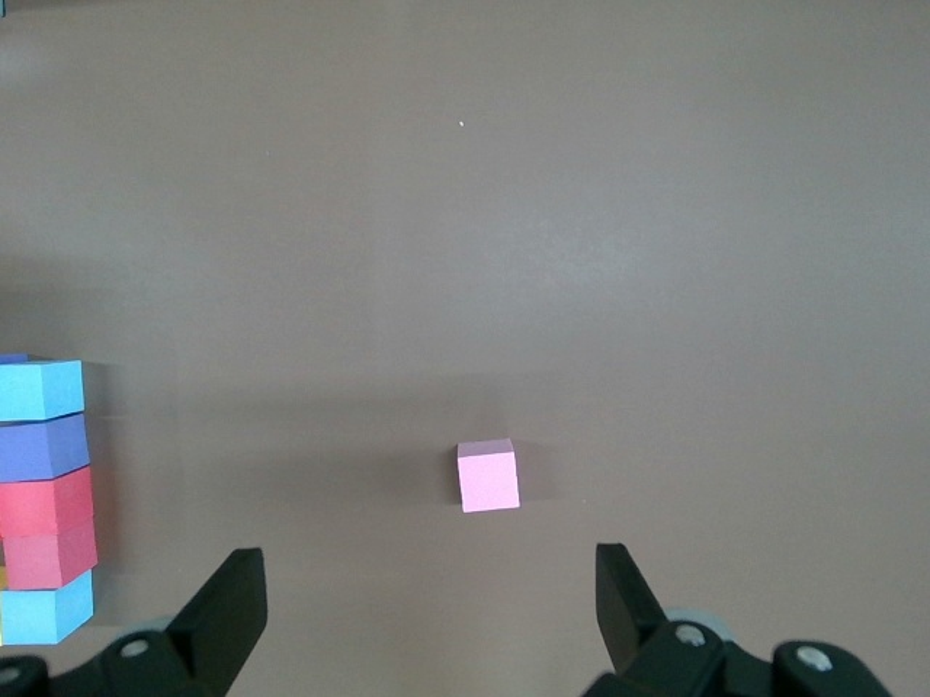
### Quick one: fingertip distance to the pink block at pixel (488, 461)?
Around 17.0 inches, I'd say.

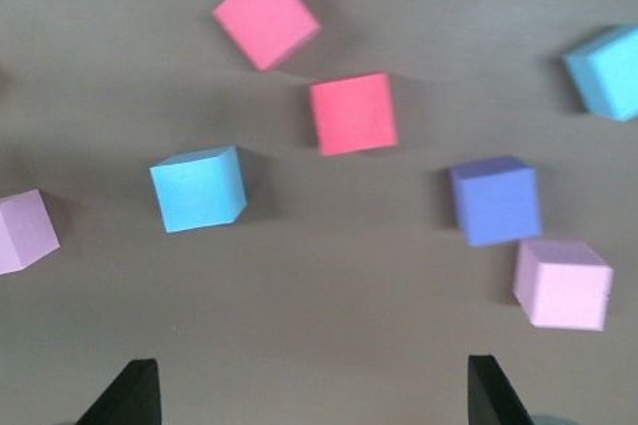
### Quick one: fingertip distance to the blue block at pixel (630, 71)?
Around 14.5 inches, I'd say.

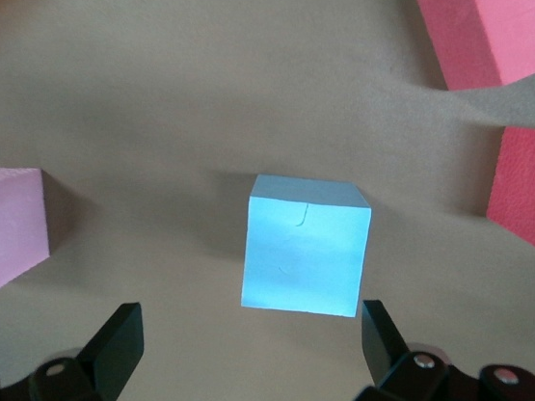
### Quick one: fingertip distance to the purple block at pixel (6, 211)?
Around 6.0 inches, I'd say.

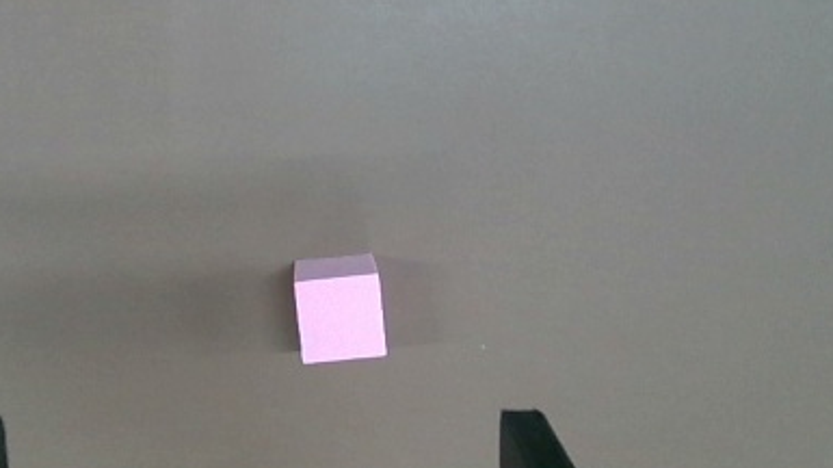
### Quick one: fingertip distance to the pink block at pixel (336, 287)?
Around 17.0 inches, I'd say.

